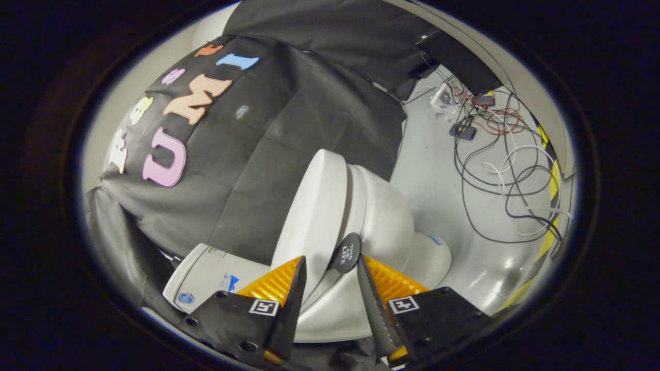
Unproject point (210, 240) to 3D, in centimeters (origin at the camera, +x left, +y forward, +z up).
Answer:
(57.4, 59.9, -25.9)

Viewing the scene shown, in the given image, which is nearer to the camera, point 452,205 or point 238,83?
point 452,205

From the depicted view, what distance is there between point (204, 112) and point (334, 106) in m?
0.70

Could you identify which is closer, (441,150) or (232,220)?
(441,150)

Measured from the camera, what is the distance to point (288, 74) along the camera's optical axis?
2.312ft

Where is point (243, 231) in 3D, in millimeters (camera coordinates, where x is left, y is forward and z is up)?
(413, 668, -204)

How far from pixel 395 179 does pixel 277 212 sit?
594 mm

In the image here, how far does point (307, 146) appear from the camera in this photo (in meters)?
0.77

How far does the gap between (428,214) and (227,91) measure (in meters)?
1.11

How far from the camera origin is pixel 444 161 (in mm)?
523

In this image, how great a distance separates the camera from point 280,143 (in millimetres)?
722

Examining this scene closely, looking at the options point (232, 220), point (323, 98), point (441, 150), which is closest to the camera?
point (441, 150)

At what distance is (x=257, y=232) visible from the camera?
2.276ft

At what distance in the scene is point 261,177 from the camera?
0.70 m

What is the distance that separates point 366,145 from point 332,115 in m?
0.26

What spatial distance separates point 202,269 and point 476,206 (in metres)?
0.78

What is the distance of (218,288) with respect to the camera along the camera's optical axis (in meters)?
0.28

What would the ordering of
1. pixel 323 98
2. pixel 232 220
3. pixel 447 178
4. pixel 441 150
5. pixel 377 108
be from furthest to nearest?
pixel 377 108 → pixel 323 98 → pixel 232 220 → pixel 441 150 → pixel 447 178

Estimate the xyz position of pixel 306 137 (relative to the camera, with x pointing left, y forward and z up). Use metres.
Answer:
(0.133, 0.766, 0.301)

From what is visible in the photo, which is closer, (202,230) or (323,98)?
(202,230)

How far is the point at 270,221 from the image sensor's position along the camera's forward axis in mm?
717

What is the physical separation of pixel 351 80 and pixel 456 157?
31.90 inches

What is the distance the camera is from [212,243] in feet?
1.97
